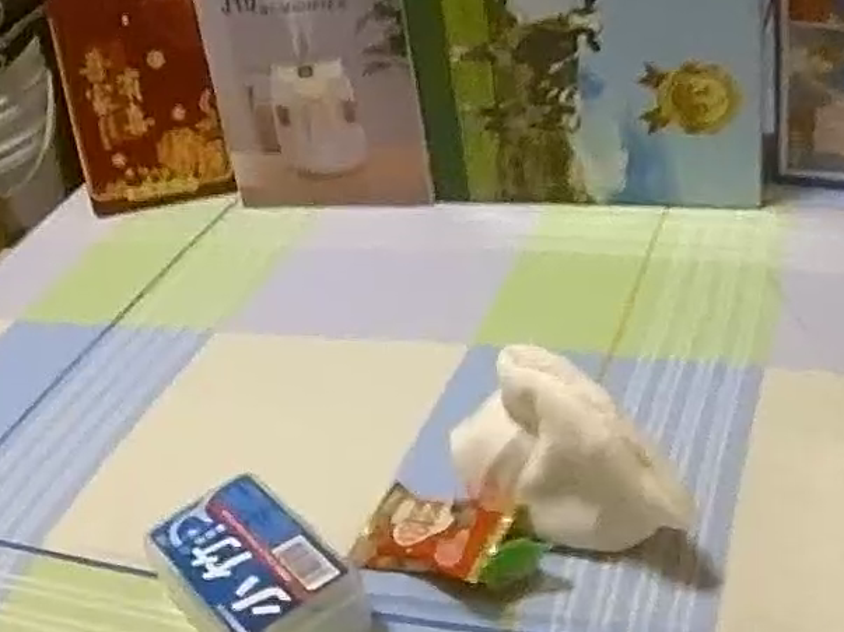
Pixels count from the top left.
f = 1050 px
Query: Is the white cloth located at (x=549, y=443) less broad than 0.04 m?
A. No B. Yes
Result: A
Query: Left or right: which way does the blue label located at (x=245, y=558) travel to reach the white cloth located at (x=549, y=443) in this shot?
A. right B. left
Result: A
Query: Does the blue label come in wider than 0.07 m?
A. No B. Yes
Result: A
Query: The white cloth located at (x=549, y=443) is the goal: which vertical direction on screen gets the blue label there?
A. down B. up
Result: B
